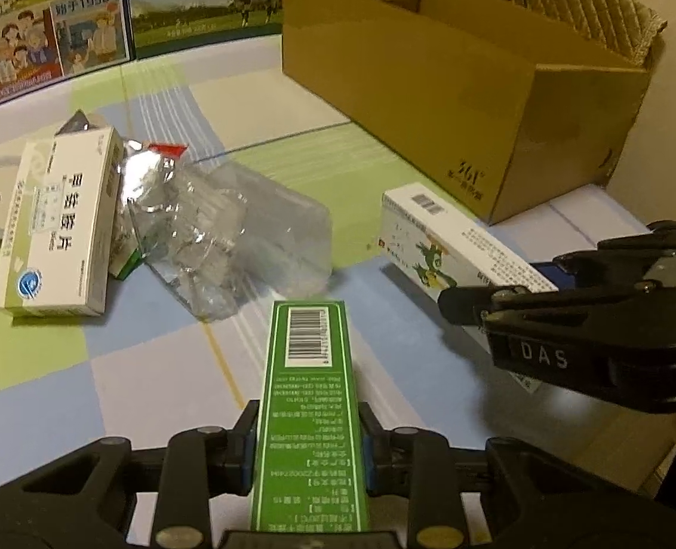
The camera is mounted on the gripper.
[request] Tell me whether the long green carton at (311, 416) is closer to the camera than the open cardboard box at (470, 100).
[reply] yes
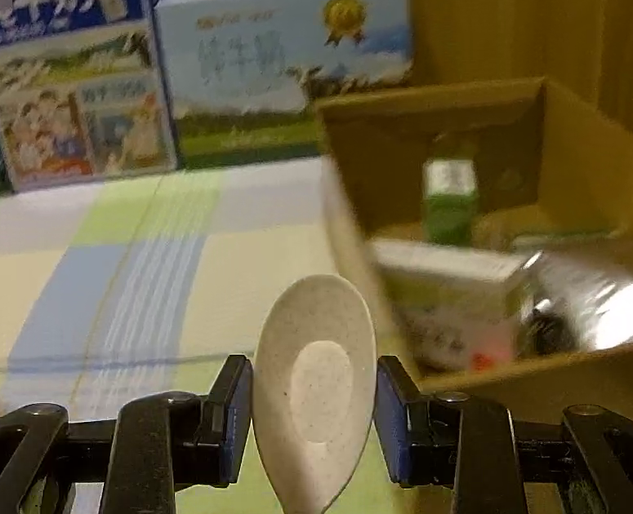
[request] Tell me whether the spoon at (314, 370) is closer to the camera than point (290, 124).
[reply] yes
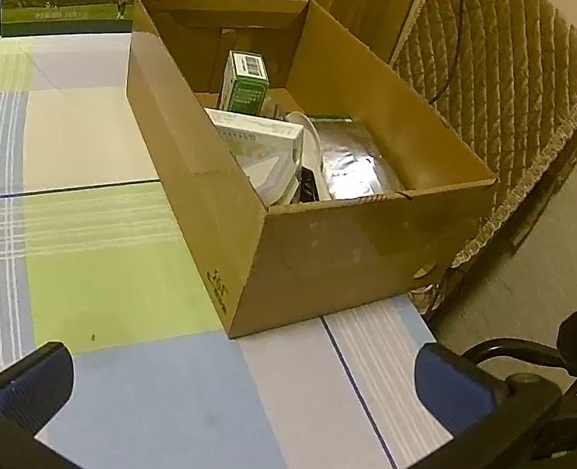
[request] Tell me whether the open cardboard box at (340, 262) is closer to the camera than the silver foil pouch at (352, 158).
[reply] yes
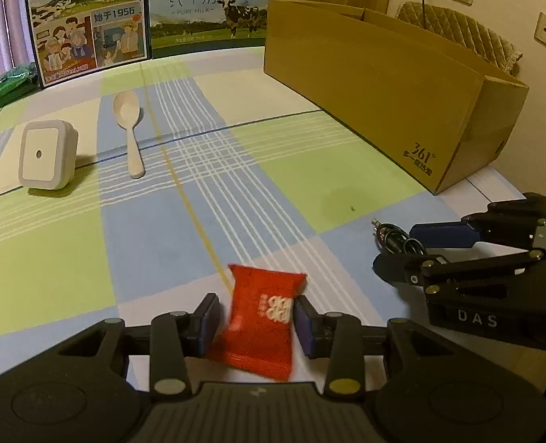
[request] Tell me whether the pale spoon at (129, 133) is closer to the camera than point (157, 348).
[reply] no
